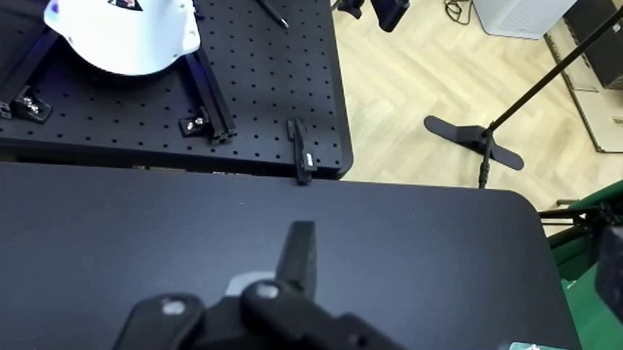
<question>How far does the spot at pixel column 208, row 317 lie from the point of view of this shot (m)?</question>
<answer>Around 0.114 m</answer>
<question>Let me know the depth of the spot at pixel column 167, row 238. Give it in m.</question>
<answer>Around 0.647 m</answer>
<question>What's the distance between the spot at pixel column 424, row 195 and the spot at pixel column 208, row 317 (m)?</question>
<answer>Around 0.713 m</answer>
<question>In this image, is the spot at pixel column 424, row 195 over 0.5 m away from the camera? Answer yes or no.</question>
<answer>Yes</answer>
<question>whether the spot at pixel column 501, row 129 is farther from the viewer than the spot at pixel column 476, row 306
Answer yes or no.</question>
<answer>Yes</answer>
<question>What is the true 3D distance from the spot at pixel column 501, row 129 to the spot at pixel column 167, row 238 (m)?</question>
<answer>Around 1.695 m</answer>
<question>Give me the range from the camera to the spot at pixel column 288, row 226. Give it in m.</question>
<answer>Around 0.703 m</answer>
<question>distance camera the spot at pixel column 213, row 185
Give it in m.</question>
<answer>Around 0.697 m</answer>
